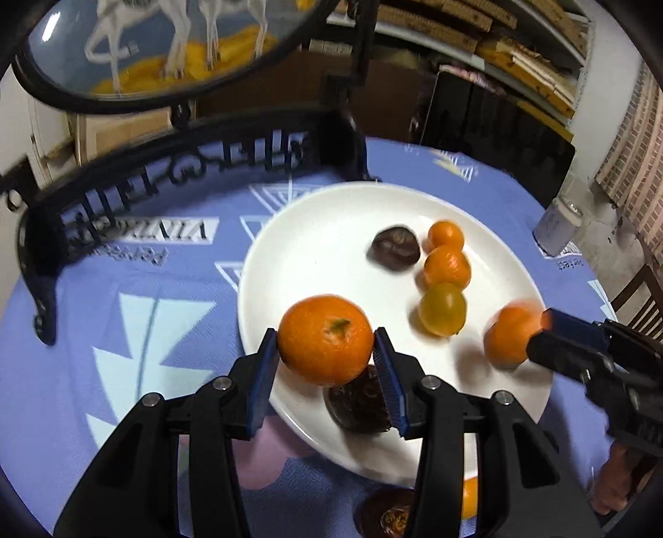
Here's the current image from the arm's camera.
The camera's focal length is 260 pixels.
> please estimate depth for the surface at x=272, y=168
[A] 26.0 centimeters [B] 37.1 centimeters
A
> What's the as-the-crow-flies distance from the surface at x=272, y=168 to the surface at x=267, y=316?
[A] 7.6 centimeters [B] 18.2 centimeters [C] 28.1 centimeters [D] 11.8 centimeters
B
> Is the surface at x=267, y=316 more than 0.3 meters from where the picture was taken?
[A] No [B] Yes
A
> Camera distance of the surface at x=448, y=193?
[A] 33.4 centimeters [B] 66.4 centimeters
A
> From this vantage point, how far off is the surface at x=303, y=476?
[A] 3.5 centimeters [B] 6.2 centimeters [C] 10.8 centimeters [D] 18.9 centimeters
C
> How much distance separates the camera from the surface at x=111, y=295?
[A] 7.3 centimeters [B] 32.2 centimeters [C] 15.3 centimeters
C
